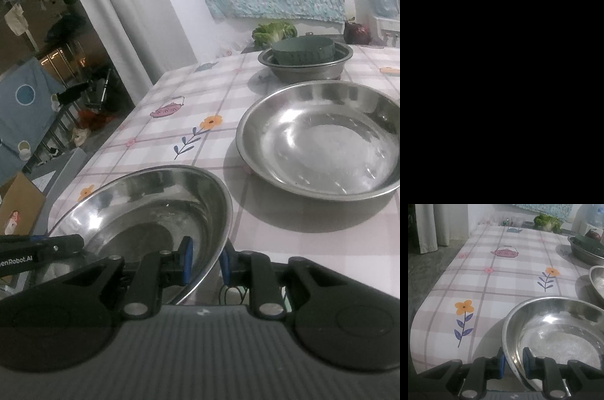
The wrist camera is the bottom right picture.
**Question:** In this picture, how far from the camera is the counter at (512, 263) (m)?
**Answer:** Its depth is about 0.365 meters.

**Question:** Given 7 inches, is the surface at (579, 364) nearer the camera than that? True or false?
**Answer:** True

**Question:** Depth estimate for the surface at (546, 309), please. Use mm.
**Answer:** 217 millimeters.

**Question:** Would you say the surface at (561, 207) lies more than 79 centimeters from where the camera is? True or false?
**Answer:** True

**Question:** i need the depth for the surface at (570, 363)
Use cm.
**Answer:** Approximately 8.6 centimeters.

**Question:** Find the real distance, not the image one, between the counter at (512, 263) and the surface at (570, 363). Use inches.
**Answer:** I get 12.3 inches.

